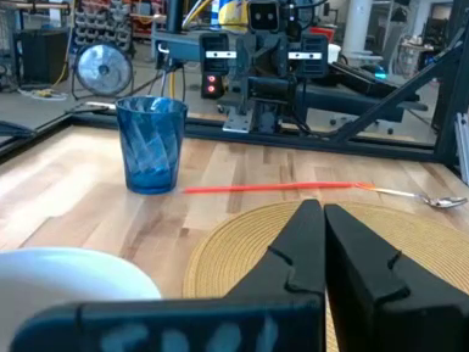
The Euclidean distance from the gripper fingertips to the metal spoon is 15.7 in.
